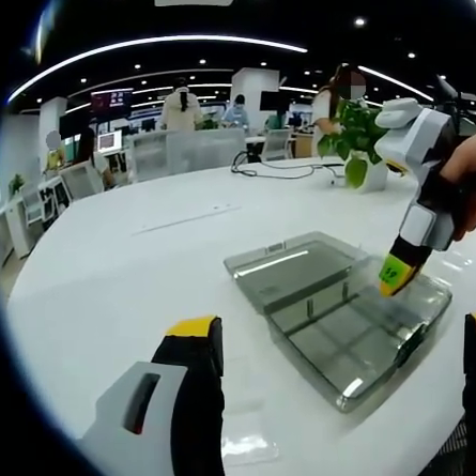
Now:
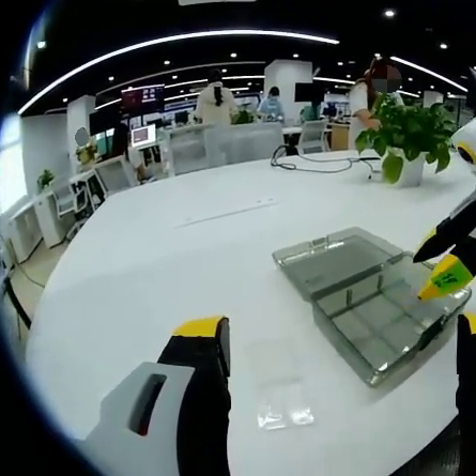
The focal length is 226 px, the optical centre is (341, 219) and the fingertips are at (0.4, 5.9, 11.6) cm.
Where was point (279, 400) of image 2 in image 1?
[237, 431]
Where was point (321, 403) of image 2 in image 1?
[286, 434]
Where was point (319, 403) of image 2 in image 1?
[283, 434]
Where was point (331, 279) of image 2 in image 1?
[289, 289]
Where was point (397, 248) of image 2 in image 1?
[361, 252]
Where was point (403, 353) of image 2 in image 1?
[383, 371]
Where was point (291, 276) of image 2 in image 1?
[244, 286]
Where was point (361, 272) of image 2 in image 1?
[323, 279]
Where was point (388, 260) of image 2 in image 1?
[353, 265]
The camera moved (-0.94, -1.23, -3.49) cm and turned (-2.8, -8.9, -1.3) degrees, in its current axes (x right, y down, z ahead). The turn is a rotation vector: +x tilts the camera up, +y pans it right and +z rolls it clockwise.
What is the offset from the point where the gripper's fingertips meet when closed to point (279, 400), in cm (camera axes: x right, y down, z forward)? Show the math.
In image 1: (237, 431)
Lens distortion: too large to triangulate
Depth by eye ≈ 15.6 cm
Right of the camera ≈ -5.8 cm
Down from the camera ≈ 17.0 cm
From the fingertips = (right, down, depth) − fingertips = (-5.8, 17.0, 15.6) − (0.4, 5.9, 11.6) = (-6.2, 11.1, 4.0) cm
Is that point where the fingertips would close? no
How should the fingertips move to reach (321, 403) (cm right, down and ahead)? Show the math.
In image 1: (286, 434)
Lens distortion: too large to triangulate
Depth by eye ≈ 15.7 cm
Right of the camera ≈ -1.9 cm
Down from the camera ≈ 17.1 cm
From the fingertips = (right, down, depth) − fingertips = (-1.9, 17.1, 15.7) − (0.4, 5.9, 11.6) = (-2.3, 11.2, 4.1) cm
Is that point where the fingertips would close? no
